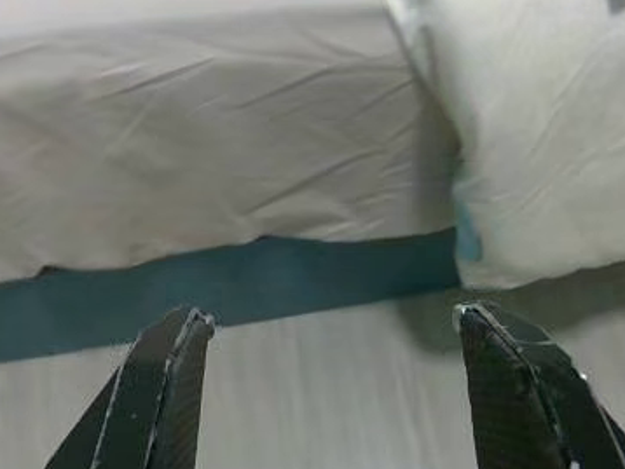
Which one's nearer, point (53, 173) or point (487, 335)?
It's point (487, 335).
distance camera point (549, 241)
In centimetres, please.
57.0 cm.
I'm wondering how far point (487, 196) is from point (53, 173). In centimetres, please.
Just about 32.4 cm.
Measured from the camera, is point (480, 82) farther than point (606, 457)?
yes
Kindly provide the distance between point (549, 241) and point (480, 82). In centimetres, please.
Roughly 15.1 cm.
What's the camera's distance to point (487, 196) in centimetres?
I'd say 54.0 cm.
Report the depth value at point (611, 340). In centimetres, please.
Point (611, 340) sits about 84.4 cm away.
